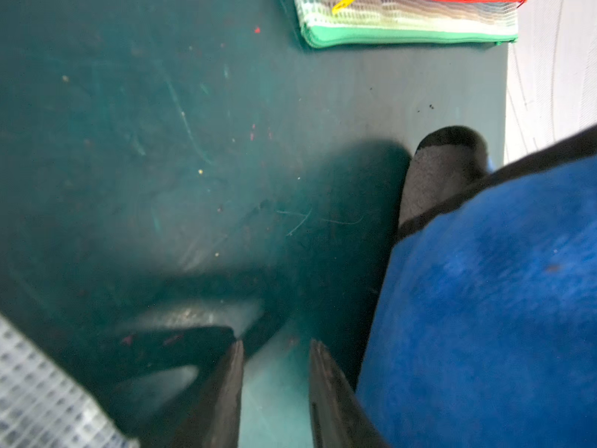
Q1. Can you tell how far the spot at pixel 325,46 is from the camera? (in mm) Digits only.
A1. 109

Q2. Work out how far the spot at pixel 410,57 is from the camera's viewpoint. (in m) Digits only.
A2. 0.165

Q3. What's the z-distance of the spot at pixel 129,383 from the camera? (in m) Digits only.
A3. 0.069

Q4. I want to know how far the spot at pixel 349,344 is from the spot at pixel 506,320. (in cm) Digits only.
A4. 8.0

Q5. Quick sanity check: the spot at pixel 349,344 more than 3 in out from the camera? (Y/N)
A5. Y

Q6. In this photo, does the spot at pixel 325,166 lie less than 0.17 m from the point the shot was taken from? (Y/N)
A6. Y

